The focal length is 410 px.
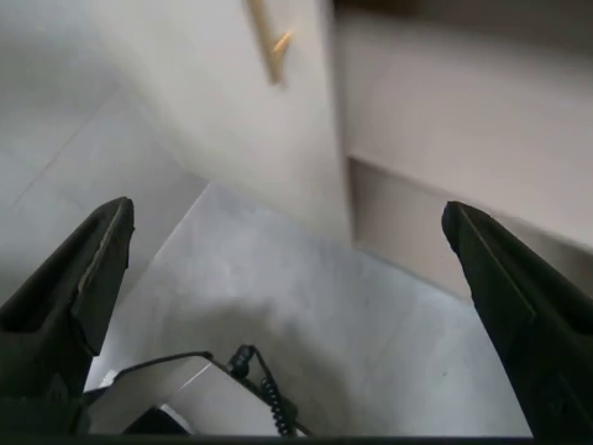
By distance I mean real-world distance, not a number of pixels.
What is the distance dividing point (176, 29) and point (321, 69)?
166 mm

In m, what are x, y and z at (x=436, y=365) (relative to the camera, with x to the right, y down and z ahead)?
(0.252, 0.259, 0.751)

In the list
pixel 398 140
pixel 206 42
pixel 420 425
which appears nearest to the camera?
pixel 206 42

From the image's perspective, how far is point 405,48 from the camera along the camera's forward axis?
0.55 meters

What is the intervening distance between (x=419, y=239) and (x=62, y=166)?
24.35 inches

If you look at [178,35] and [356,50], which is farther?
[356,50]

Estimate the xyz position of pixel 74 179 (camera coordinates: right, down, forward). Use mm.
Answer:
(-377, -73, 653)

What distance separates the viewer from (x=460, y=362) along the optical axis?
0.74 m

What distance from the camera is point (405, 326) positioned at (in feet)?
2.58

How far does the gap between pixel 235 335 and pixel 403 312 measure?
0.35 metres

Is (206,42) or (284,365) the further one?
(284,365)

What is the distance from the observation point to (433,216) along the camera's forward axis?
2.414 feet

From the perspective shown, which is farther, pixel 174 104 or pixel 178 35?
pixel 174 104

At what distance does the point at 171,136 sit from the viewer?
2.337 ft

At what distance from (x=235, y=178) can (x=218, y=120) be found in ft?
0.66

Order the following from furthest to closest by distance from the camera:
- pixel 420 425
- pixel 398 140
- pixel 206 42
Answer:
pixel 420 425 → pixel 398 140 → pixel 206 42

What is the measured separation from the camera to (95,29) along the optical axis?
0.50 metres

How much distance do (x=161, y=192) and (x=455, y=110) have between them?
0.60m

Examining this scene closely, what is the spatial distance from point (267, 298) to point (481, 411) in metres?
0.44

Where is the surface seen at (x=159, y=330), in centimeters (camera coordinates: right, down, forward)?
(-31.2, 24.7, 89.5)

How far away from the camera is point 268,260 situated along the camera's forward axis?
89.9 centimetres

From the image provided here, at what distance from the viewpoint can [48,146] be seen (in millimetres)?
588

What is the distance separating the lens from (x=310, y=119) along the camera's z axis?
1.290 ft
